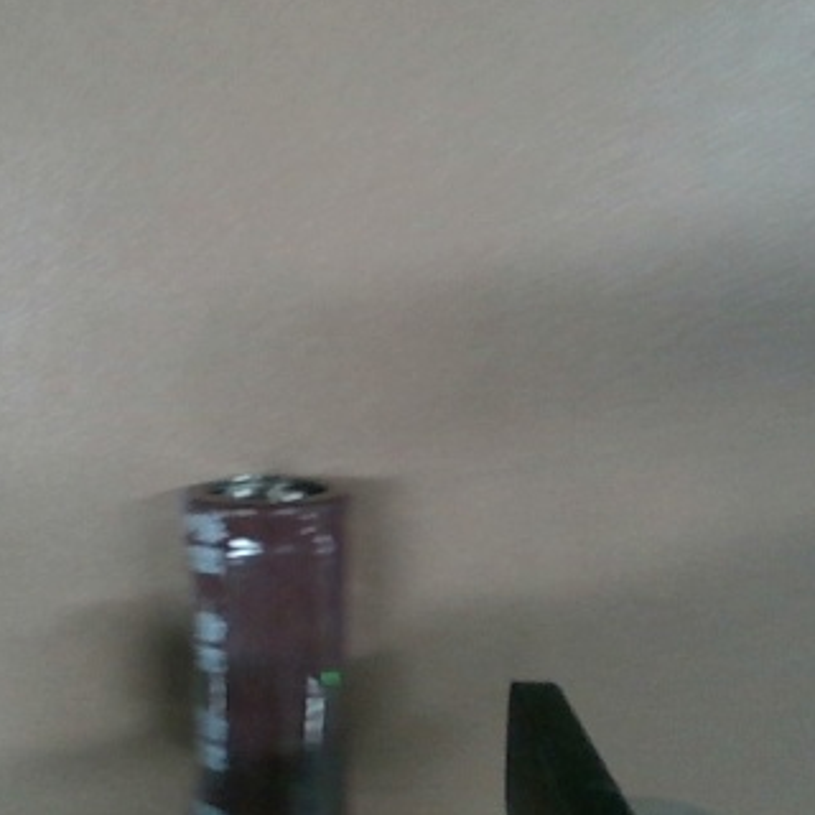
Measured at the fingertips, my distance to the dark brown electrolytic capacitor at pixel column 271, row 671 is 1.5 cm.
